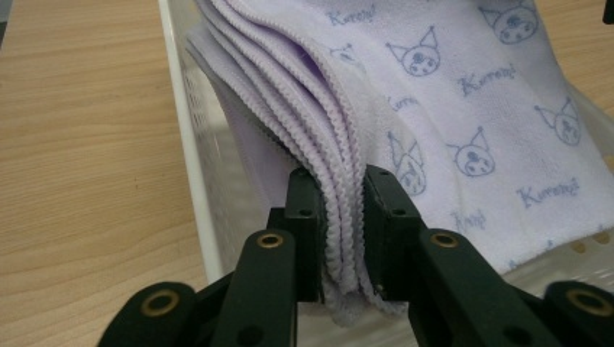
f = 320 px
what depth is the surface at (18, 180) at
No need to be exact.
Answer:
around 22 centimetres
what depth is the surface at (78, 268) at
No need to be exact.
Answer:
around 19 centimetres
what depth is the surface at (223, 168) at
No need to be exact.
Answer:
around 23 centimetres
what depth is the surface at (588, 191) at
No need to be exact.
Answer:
around 16 centimetres
